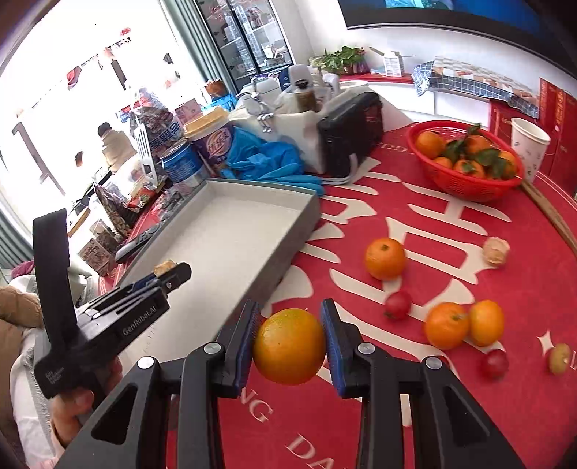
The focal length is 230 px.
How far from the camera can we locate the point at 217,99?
5.890ft

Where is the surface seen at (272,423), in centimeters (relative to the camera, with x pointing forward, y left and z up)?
(12.8, 1.3, -14.4)

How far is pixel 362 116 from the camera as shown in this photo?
0.27m

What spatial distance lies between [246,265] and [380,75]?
5.667 ft

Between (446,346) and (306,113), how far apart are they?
28.2 centimetres

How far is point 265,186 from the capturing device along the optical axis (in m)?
0.28

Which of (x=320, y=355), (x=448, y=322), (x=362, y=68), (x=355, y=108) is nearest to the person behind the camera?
(x=320, y=355)

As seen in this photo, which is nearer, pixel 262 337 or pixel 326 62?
pixel 262 337

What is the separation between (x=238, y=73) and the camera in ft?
6.53

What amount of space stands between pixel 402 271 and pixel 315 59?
6.694ft

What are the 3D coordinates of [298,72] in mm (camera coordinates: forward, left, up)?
(239, -12, 211)

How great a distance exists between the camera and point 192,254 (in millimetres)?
283

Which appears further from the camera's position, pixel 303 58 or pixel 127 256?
pixel 303 58

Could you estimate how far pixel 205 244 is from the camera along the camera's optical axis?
0.29 m

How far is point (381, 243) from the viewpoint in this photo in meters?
0.18

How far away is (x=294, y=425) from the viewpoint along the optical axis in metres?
0.12

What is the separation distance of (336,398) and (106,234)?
26.64 inches

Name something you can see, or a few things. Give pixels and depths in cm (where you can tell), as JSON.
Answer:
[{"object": "box", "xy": [229, 231], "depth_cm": 29.0}, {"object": "paper cup", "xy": [529, 147]}]
